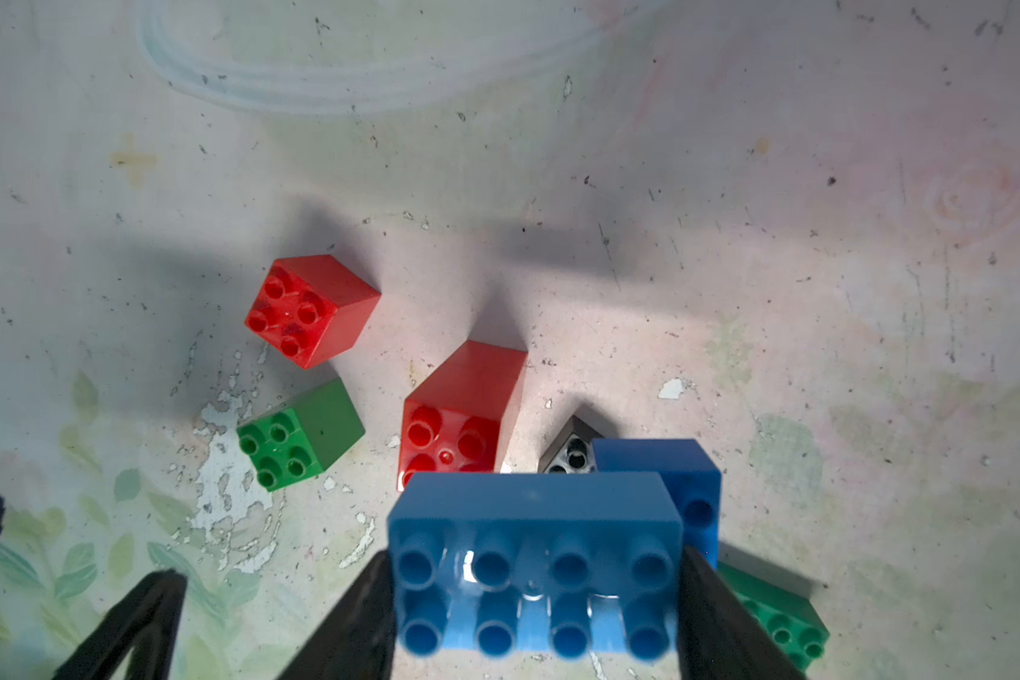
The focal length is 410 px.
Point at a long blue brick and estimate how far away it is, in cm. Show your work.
Pixel: (522, 555)
Opposite edges: (393, 566), (679, 566)
Span in pixels = 679 − 393 = 286 px
Physical span ≈ 5.4 cm
Depth = focal length × physical span ÷ span in pixels = 410 × 5.4 ÷ 286 = 7.7 cm
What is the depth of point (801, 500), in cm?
20.4
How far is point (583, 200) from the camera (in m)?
0.190
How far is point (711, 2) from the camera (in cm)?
16.9
